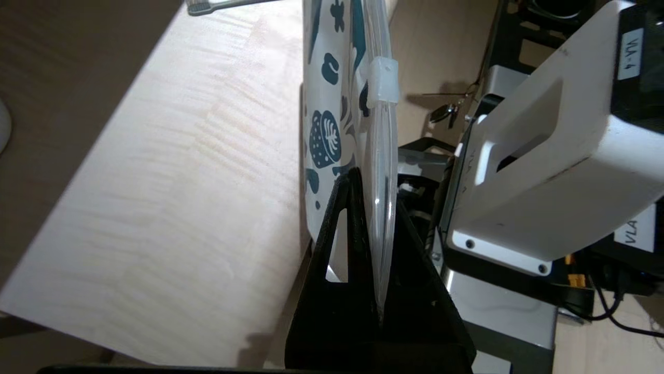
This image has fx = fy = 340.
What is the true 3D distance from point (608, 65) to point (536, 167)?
8.5 cm.
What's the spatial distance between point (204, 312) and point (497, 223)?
30.0 cm.
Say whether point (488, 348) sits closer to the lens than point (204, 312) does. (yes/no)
No.
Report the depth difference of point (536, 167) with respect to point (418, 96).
-94.2 cm.
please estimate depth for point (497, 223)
35.9 cm.
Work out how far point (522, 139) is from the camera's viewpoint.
38.5 cm.
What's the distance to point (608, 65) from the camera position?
22.9 cm.
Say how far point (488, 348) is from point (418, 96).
99.7 cm.
